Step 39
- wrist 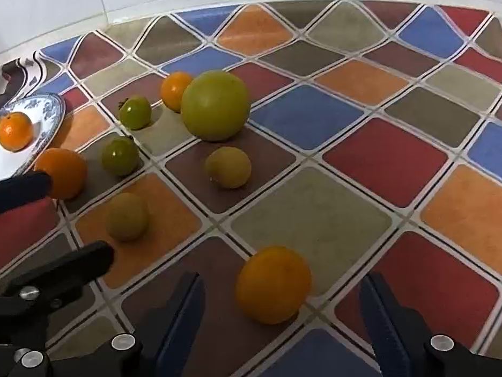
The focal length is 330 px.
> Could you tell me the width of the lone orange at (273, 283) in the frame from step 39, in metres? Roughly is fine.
0.03 m.
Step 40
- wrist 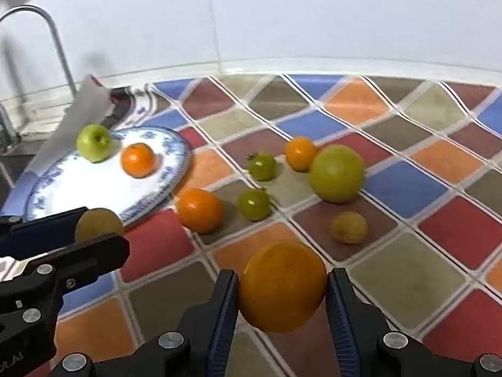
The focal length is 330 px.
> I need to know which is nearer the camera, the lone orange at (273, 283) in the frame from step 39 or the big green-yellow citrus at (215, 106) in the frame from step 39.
The lone orange.
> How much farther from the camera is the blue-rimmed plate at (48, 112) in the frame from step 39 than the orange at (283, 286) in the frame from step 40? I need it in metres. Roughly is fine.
0.18 m.
